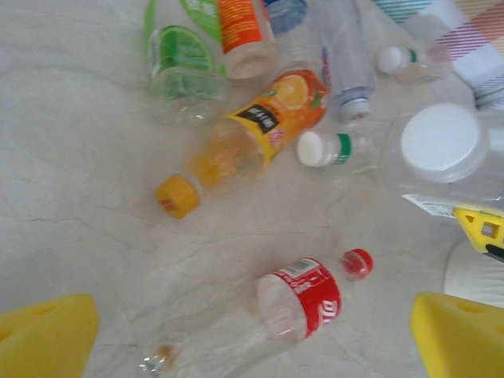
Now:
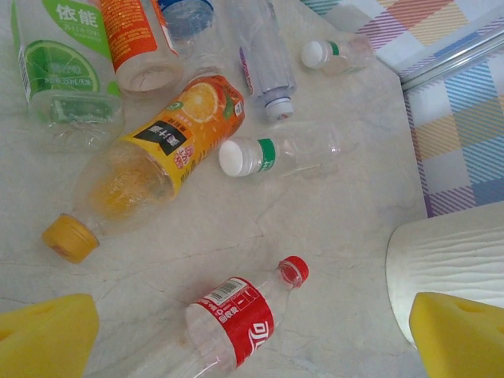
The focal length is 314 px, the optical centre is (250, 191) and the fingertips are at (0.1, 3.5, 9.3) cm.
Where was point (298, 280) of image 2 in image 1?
[363, 272]
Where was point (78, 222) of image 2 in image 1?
[187, 182]
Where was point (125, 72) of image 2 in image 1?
[231, 58]
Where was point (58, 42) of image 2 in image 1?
[186, 28]
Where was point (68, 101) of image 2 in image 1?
[189, 78]
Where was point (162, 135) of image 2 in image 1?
[259, 117]
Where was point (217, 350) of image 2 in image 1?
[286, 320]
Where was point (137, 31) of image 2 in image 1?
[246, 23]
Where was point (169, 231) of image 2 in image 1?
[248, 208]
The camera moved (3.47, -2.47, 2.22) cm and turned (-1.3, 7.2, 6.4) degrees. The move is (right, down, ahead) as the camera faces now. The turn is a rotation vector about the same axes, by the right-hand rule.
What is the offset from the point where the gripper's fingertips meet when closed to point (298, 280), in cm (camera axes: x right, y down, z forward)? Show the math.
In image 1: (363, 272)
Lens distortion: small
Without the rotation = (363, 272) rotated by (1.3, -7.2, -6.4) degrees = (327, 251)
Parallax in x = 327 - 298 = 29 px
Pixels from centre = 327 - 250 = 77 px
Depth = (focal length × move right - pixels from centre × move ahead) / parallax = (314 × 3.47 - 77 × 2.22) / 29 = (1089.58 - 170.94) / 29 = 918.64 / 29 = 31.7 cm
Right of the camera = (x - centre x) × depth / focal length = (298 - 250) × 31.7 / 314 = 4.8 cm
Down from the camera = (y - centre y) × depth / focal length = (280 - 191) × 31.7 / 314 = 9.0 cm
Offset = (right, down, depth) - fingertips = (4.8, 9.0, 31.7) - (0.1, 3.5, 9.3) = (4.7, 5.5, 22.4) cm
Between the fingers? no
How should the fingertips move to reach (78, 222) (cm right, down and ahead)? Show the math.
In image 1: (187, 182)
Lens distortion: small
Without the rotation = (187, 182) rotated by (1.3, -7.2, -6.4) degrees = (144, 184)
Parallax in x = 144 - 78 = 66 px
Pixels from centre = 144 - 250 = -106 px
Depth = (focal length × move right - pixels from centre × move ahead) / parallax = (314 × 3.47 - (-106) × 2.22) / 66 = (1089.58 - (-235.32)) / 66 = 1324.9 / 66 = 20.1 cm
Right of the camera = (x - centre x) × depth / focal length = (78 - 250) × 20.1 / 314 = -11.0 cm
Down from the camera = (y - centre y) × depth / focal length = (222 - 191) × 20.1 / 314 = 2.0 cm
Offset = (right, down, depth) - fingertips = (-11.0, 2.0, 20.1) - (0.1, 3.5, 9.3) = (-11.1, -1.5, 10.8) cm
Between the fingers? no
